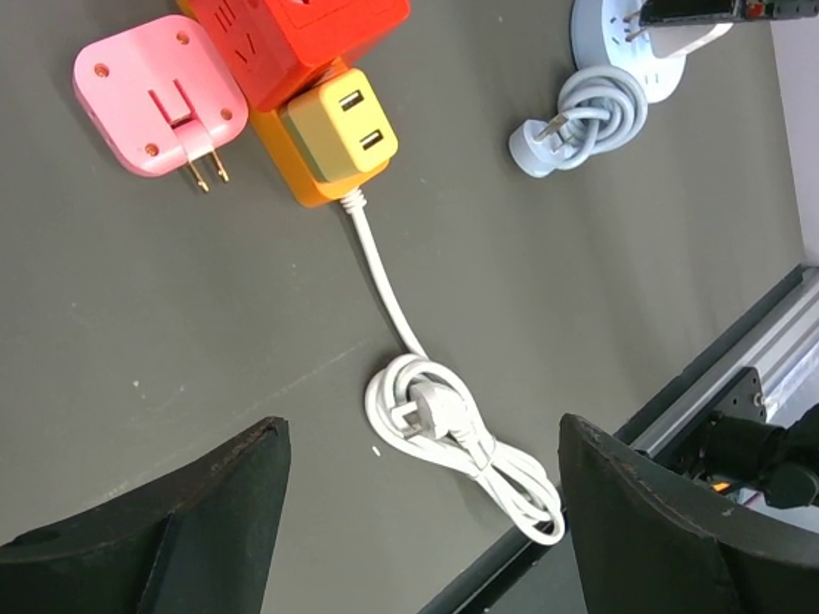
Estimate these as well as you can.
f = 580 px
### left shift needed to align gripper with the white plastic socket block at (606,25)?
Nope.

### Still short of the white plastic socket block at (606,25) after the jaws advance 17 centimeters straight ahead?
Yep.

